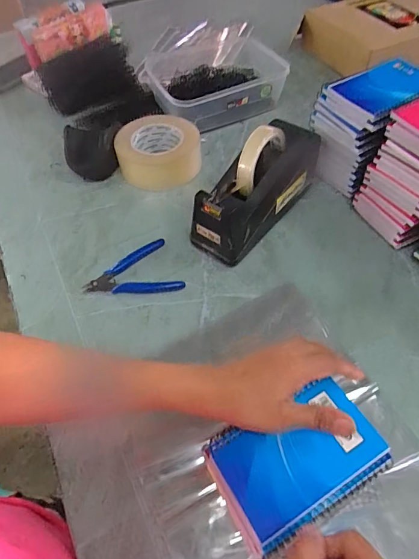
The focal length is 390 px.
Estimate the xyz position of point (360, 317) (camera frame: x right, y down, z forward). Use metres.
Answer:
(0.181, 0.046, 0.467)

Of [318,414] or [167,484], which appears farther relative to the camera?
[167,484]

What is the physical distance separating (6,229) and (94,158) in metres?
0.177

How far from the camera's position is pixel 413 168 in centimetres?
48.5

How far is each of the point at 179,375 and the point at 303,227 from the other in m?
0.331

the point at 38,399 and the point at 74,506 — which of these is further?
the point at 74,506

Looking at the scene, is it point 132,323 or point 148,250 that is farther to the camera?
point 148,250

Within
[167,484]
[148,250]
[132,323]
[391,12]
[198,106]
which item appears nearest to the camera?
[167,484]

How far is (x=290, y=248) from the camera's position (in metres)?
0.532

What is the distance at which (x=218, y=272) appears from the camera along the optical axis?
0.515 meters

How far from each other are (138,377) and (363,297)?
1.016 feet

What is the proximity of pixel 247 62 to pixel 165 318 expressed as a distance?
611 mm

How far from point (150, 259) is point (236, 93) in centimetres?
34.8

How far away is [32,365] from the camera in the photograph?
0.287 meters

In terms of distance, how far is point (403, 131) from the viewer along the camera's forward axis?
0.470m

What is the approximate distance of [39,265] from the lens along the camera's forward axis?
0.530m

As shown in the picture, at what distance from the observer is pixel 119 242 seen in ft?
1.812

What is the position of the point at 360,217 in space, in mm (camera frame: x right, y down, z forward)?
(219, -90, 565)

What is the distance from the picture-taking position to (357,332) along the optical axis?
45.6cm

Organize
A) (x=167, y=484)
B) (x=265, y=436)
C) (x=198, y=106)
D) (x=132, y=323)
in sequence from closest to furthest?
(x=265, y=436), (x=167, y=484), (x=132, y=323), (x=198, y=106)

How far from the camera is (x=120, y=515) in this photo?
1.160 feet

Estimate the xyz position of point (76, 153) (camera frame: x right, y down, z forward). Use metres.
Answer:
(-0.217, -0.206, 0.636)

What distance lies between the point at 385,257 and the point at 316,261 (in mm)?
96
